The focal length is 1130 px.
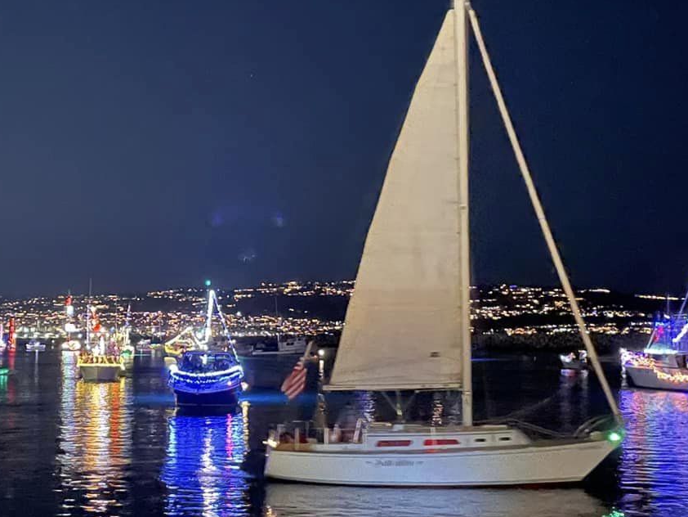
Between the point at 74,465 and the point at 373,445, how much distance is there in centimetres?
1474

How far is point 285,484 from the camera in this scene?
35430 millimetres

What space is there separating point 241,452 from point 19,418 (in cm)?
2331

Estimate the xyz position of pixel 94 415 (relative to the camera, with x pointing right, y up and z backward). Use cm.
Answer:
(-1565, -988, -6917)

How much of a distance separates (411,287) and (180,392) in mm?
44743

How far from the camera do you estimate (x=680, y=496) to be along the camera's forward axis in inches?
1510

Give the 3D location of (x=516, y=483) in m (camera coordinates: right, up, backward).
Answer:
(5.10, -6.76, -34.24)

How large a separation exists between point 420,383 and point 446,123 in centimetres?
766

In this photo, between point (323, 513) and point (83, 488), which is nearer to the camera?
point (323, 513)

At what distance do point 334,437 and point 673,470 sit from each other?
1739 cm

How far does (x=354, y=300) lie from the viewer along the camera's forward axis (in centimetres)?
3404

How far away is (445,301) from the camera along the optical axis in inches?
1326

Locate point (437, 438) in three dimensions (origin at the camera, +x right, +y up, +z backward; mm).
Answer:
(2715, -5299, -33470)

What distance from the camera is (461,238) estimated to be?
110 feet

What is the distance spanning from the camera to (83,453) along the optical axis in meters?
47.4

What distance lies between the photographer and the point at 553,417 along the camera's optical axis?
77.8m

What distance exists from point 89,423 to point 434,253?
35.9 metres

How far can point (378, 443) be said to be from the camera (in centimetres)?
3375

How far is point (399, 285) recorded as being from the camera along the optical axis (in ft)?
110
